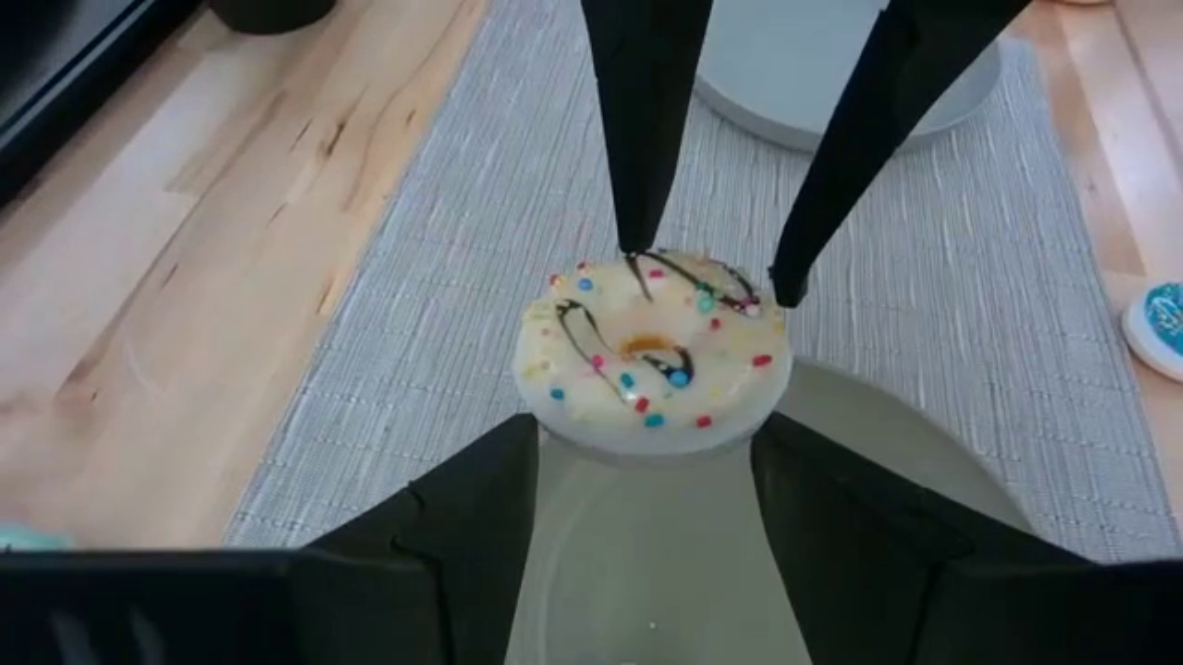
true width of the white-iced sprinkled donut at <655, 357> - 46 millimetres.
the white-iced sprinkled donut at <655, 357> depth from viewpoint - 97 millimetres.
